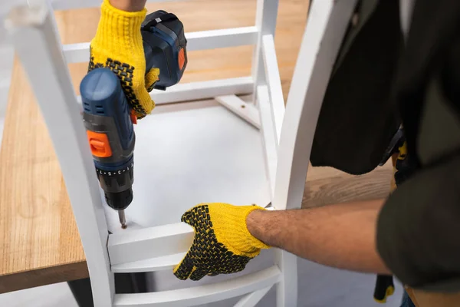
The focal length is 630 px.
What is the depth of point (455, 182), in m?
0.50
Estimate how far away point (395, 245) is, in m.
0.52
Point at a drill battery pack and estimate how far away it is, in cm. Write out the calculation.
Pixel: (165, 47)
Endpoints: (159, 11), (170, 85)
Size in the image = sqrt((170 - 159)^2 + (85 - 11)^2) = 75 px
Actual size ≈ 9.5 cm
Distance = focal length * actual size / size in the image = 630 * 9.5 / 75 = 79.8 cm
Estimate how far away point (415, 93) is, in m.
0.53
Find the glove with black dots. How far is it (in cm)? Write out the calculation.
Pixel: (218, 241)
Endpoints: (182, 279), (251, 206)
Size in the image = sqrt((251 - 182)^2 + (279 - 206)^2) = 100 px
Actual size ≈ 11.8 cm
Distance = focal length * actual size / size in the image = 630 * 11.8 / 100 = 74.3 cm
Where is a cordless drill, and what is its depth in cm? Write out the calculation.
Pixel: (118, 110)
Endpoints: (106, 201), (164, 11)
Size in the image = sqrt((164 - 106)^2 + (201 - 11)^2) = 199 px
Actual size ≈ 22.2 cm
Distance = focal length * actual size / size in the image = 630 * 22.2 / 199 = 70.3 cm
